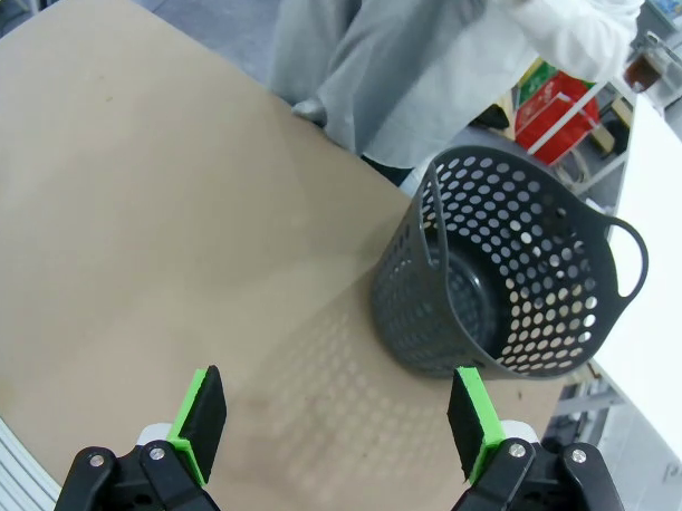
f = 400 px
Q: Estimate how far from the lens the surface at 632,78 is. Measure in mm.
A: 1358 millimetres
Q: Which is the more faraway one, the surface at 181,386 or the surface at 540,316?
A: the surface at 540,316
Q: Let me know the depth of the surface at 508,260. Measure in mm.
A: 505 millimetres
